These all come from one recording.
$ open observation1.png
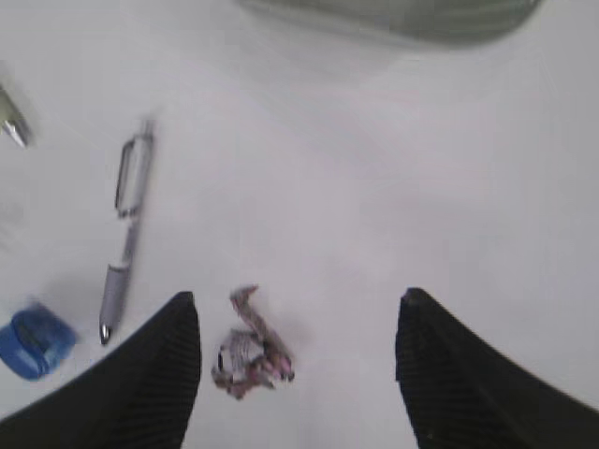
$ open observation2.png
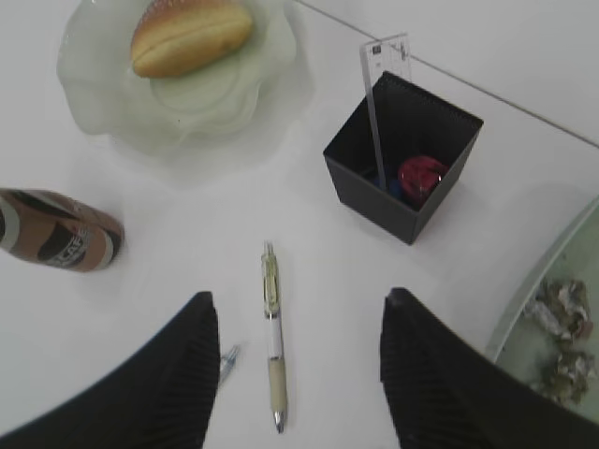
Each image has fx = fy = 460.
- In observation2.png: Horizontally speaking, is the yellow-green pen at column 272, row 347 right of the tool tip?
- No.
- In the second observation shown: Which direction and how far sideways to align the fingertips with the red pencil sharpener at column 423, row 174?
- Right by 0.105 metres.
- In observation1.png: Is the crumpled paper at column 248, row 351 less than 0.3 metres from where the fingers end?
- Yes.
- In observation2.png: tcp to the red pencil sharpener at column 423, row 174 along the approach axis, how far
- About 0.242 metres.
